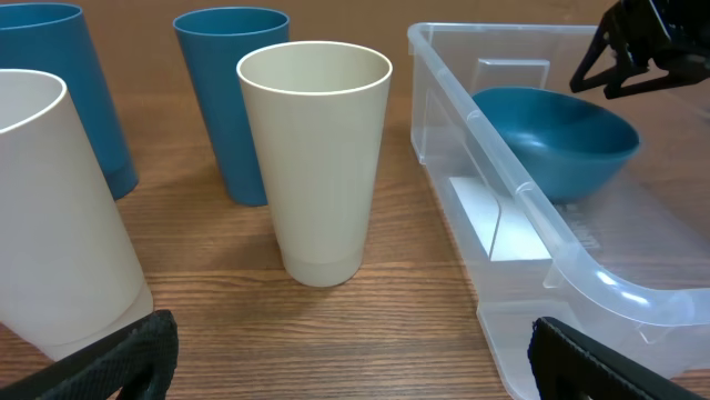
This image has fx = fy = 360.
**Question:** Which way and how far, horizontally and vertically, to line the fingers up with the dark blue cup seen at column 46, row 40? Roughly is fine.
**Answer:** Left by 23 centimetres / up by 6 centimetres.

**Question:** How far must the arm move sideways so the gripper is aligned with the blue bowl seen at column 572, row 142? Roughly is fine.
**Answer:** Right by 24 centimetres.

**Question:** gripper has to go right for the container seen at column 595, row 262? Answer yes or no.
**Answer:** Yes.

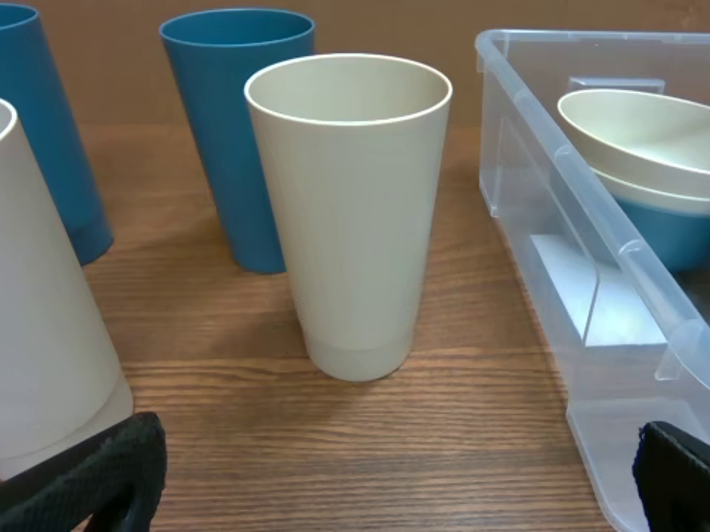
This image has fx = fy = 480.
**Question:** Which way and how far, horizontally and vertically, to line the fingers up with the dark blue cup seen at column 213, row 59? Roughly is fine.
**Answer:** Left by 10 centimetres / up by 6 centimetres.

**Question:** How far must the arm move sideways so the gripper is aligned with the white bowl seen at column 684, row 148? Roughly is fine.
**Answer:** Right by 24 centimetres.

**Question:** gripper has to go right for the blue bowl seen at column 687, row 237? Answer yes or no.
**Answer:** Yes.

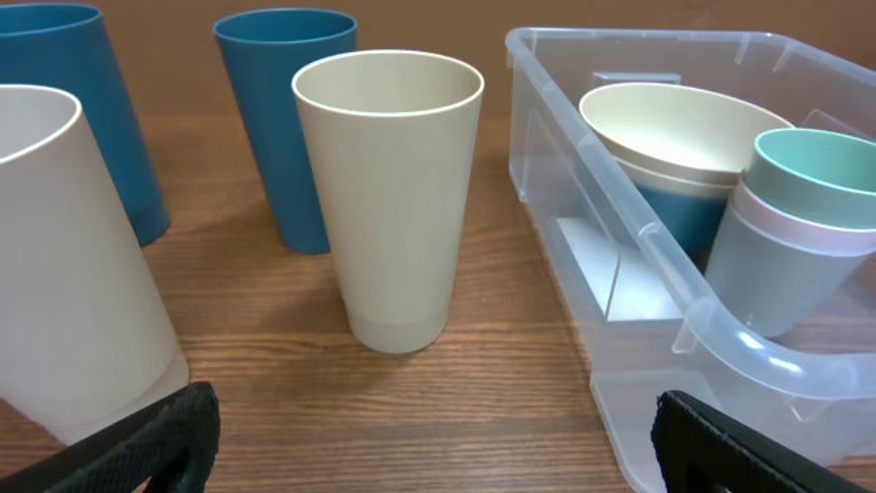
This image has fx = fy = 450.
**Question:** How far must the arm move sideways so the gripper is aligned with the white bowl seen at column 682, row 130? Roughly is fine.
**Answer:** Right by 23 centimetres.

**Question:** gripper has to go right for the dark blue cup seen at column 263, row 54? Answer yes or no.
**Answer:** No.

